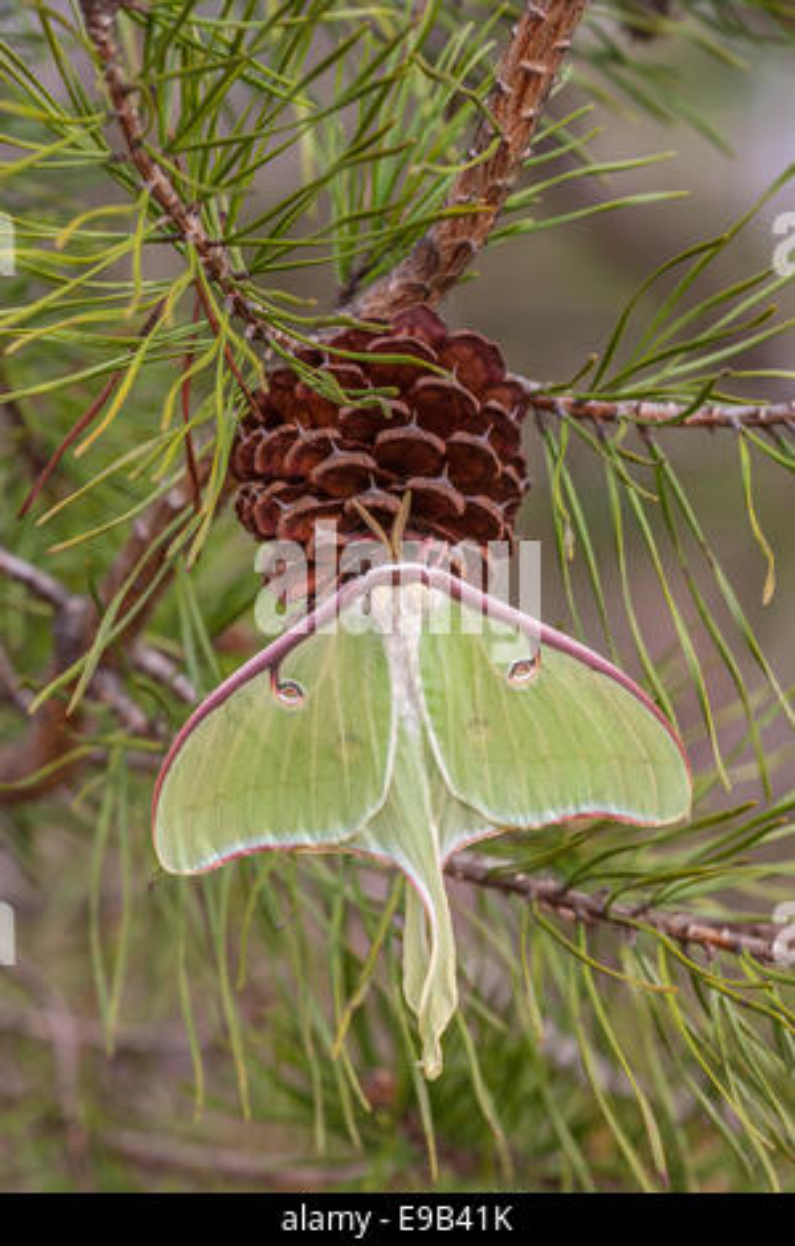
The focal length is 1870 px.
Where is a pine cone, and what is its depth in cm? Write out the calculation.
Pixel: (388, 441)
Edge pixels: (231, 470), (526, 409)
Span in the image = √((526 − 231)² + (470 − 409)²) = 301 px
Actual span ≈ 5.4 cm
Distance from the camera = focal length × actual span / span in the image = 1870 × 5.4 / 301 = 33.5 cm
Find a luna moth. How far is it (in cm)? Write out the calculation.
Pixel: (414, 748)
Edge pixels: (160, 780), (663, 722)
Span in the image = √((663 − 160)² + (780 − 722)²) = 506 px
Actual span ≈ 8.9 cm
Distance from the camera = focal length × actual span / span in the image = 1870 × 8.9 / 506 = 32.9 cm
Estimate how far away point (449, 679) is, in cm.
33.3
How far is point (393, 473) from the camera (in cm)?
33.7
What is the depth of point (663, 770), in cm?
32.2
